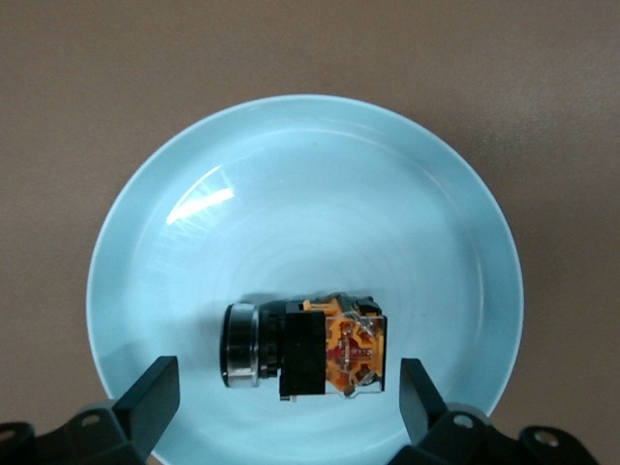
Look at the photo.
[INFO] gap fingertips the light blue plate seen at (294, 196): 8.0 cm
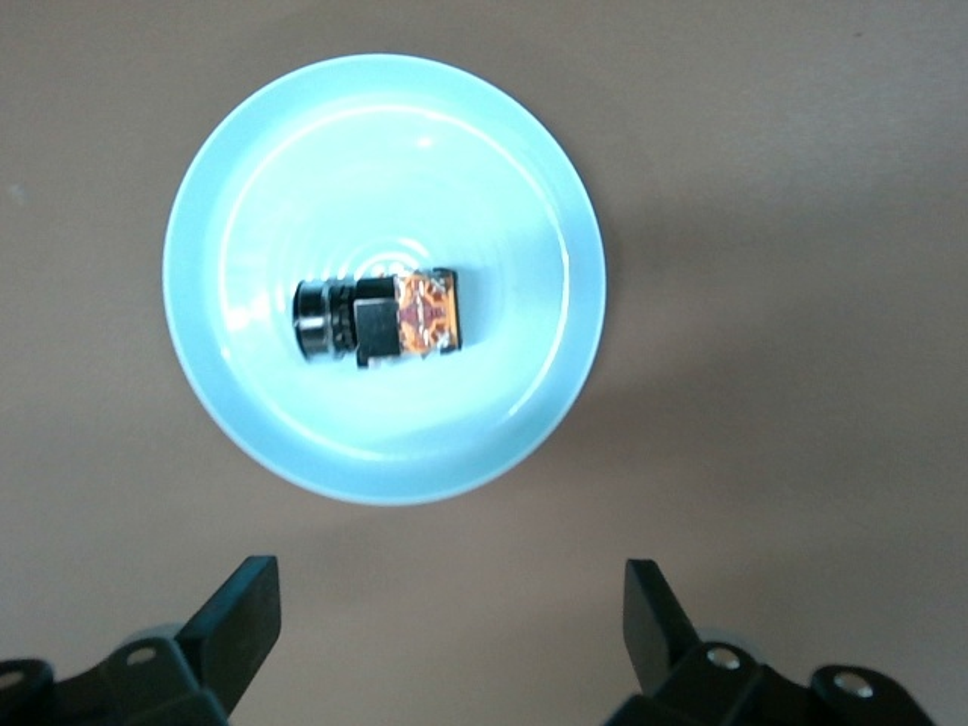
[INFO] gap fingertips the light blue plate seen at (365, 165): 17.7 cm
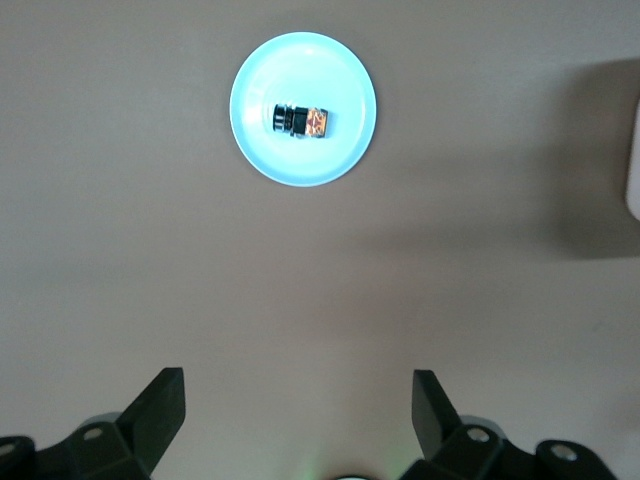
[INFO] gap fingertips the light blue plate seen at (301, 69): 43.0 cm
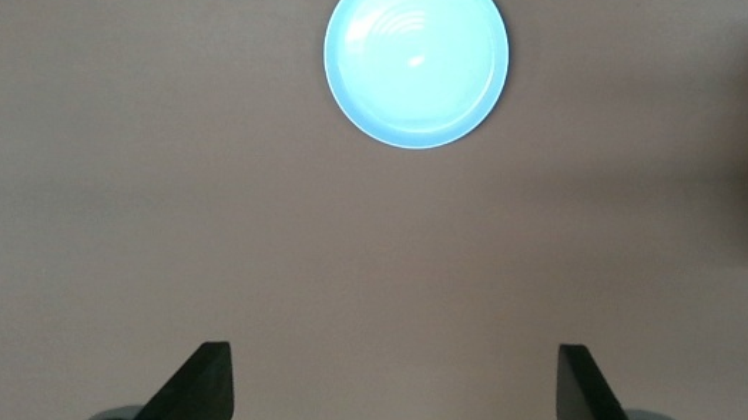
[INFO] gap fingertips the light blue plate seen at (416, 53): 43.9 cm
